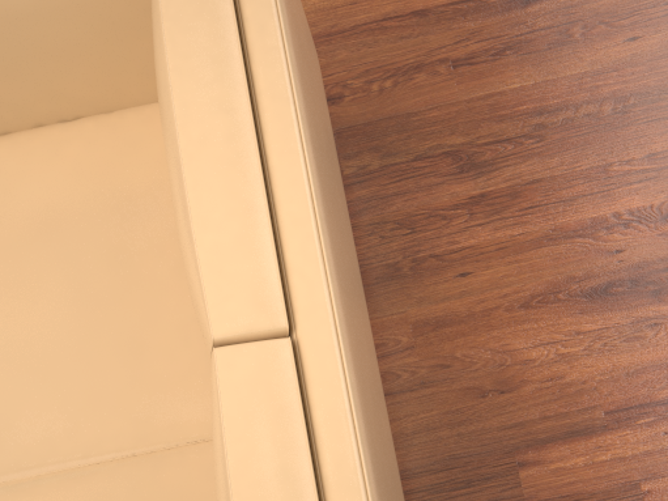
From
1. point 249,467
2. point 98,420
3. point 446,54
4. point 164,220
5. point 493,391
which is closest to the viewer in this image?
point 249,467

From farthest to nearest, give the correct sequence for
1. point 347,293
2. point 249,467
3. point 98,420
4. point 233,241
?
point 98,420
point 347,293
point 233,241
point 249,467

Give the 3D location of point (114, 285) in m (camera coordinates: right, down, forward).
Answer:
(-0.43, 0.07, 2.31)

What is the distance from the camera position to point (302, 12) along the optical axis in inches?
97.8

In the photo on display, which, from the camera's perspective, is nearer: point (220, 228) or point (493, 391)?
point (220, 228)

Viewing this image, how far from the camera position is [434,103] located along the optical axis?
2844 mm

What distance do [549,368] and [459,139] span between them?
2.00 ft

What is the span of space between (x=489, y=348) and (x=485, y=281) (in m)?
0.16

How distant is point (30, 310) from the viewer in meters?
2.30

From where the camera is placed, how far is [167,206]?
2373mm

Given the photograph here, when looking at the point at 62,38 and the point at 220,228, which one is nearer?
the point at 220,228

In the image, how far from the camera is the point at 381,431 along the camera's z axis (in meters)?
2.03

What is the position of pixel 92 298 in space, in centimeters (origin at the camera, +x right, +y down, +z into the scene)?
(-48, 10, 230)

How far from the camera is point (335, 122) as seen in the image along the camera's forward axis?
9.41 ft

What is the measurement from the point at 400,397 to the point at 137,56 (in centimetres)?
90

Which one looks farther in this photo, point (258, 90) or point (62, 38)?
point (62, 38)

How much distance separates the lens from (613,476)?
2.39 m

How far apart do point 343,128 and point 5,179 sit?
82 centimetres

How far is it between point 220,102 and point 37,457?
2.55 ft

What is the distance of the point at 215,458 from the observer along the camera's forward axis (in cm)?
173

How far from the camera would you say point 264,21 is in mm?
2031

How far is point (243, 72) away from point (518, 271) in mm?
926

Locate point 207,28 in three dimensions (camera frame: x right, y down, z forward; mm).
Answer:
(-210, -365, 2009)
